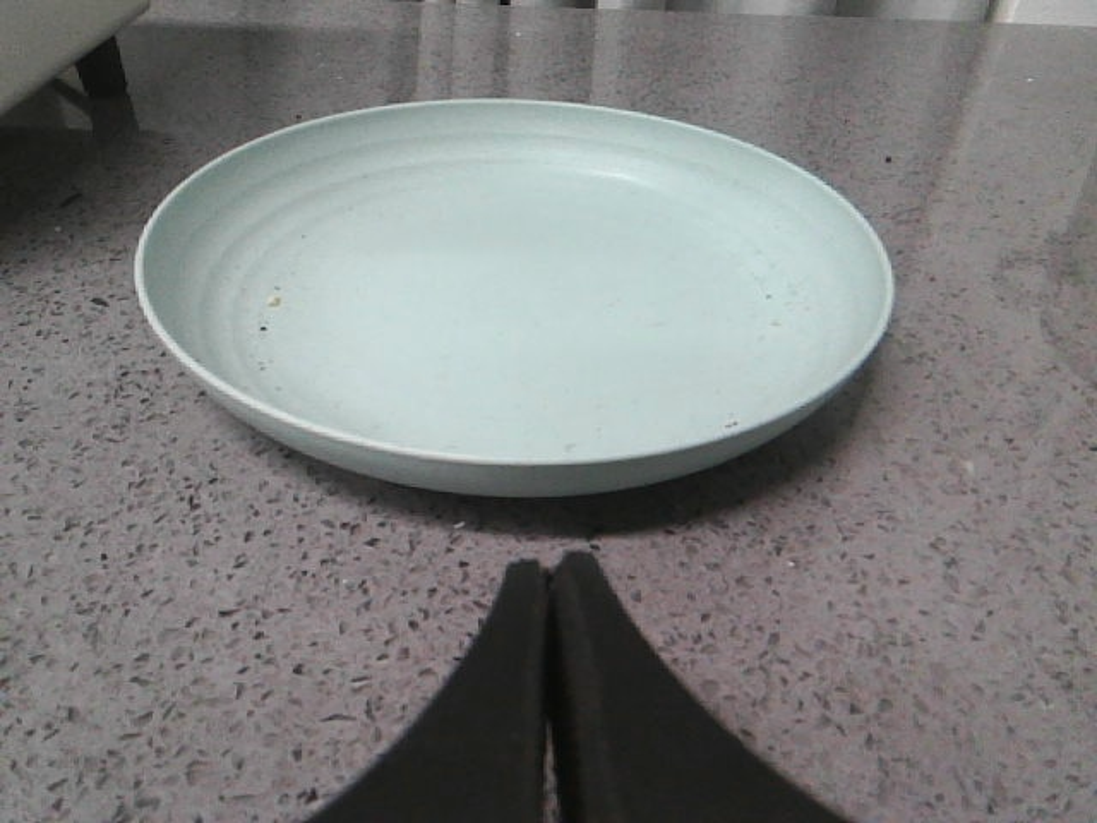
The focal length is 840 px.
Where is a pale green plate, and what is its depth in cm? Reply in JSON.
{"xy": [516, 282], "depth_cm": 26.5}
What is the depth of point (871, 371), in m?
0.243
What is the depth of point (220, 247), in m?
0.255
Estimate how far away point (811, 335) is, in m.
0.241
